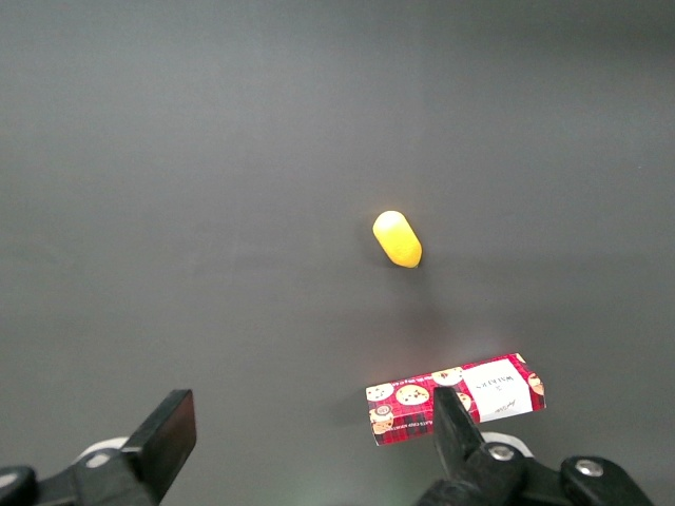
Range to the surface at [119, 345]? A rough figure will do. Don't use digits.

Sixty-one centimetres.

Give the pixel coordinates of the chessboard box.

Not in frame.

